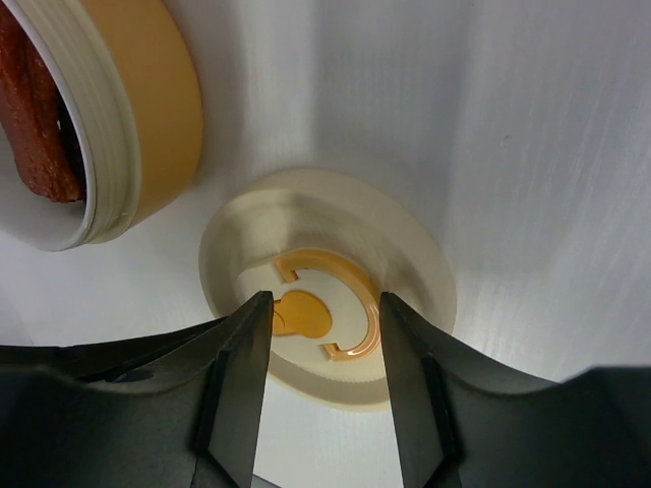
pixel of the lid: x=315, y=214
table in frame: yes
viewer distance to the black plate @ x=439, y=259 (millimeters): black plate not visible
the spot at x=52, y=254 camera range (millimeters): 279
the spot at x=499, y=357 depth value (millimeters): 160
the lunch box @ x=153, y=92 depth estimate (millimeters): 133
